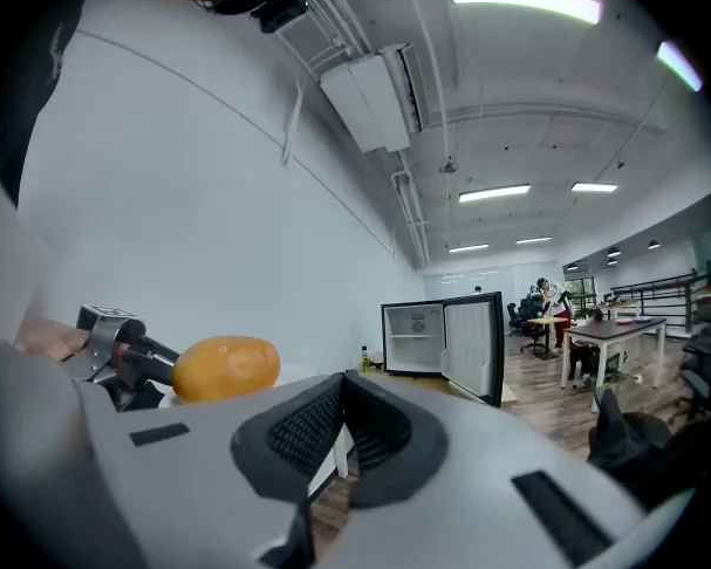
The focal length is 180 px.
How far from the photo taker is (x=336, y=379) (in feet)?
0.324

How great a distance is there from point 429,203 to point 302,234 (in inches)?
130.70

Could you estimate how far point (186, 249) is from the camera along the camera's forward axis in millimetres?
422

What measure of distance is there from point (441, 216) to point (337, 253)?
3.435 meters

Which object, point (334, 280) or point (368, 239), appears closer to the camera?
point (334, 280)

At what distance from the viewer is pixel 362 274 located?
163.3cm

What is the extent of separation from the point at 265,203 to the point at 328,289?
2.033ft

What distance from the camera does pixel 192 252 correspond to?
17.31 inches

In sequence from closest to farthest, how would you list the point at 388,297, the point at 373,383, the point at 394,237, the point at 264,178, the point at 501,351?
the point at 373,383, the point at 501,351, the point at 264,178, the point at 388,297, the point at 394,237

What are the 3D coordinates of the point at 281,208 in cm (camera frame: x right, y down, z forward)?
(-38.1, -39.2, 83.1)

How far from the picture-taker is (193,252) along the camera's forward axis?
0.443m

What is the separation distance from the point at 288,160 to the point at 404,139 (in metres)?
1.262

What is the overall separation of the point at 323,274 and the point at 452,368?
88.2 centimetres

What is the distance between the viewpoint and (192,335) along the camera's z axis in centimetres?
40.9

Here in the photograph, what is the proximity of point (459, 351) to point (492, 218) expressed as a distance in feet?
14.395

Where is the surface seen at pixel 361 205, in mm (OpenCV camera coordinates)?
(70, -887, 1882)

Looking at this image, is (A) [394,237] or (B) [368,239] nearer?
(B) [368,239]

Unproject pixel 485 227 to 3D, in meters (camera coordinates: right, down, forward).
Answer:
(3.352, -1.445, 3.879)

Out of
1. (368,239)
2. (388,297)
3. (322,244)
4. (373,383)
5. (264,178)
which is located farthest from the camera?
(388,297)

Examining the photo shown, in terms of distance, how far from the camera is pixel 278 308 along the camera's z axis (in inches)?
29.07

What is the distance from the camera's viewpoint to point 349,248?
148.3cm

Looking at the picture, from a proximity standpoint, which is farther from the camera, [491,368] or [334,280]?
[334,280]

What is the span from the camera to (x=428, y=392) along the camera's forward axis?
0.079 m
